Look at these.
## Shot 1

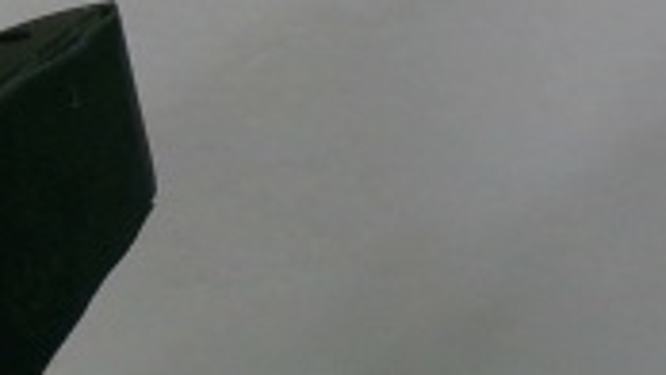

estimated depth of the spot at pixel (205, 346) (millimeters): 163
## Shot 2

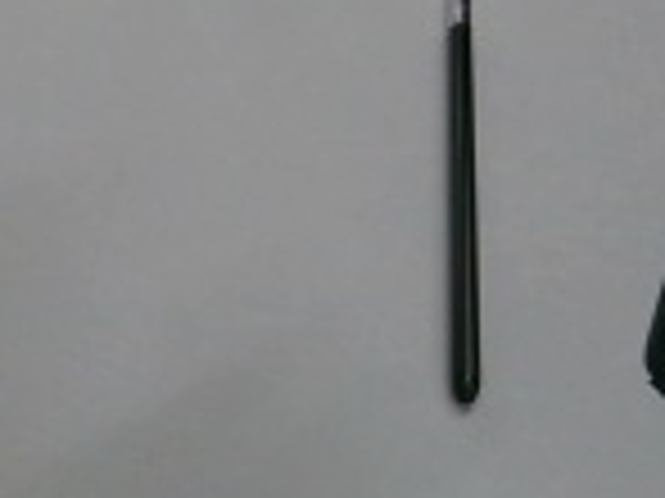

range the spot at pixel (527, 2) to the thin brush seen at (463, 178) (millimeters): 79
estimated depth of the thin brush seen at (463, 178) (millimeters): 245
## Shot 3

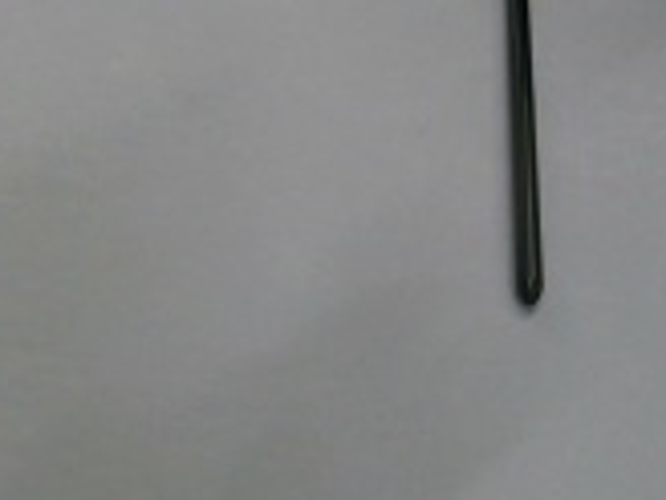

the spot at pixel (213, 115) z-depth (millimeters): 204
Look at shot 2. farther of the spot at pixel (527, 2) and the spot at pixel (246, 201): spot at pixel (527, 2)
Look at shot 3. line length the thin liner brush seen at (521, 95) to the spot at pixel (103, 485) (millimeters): 135
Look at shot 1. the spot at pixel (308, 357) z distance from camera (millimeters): 159
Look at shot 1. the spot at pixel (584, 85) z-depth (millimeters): 173
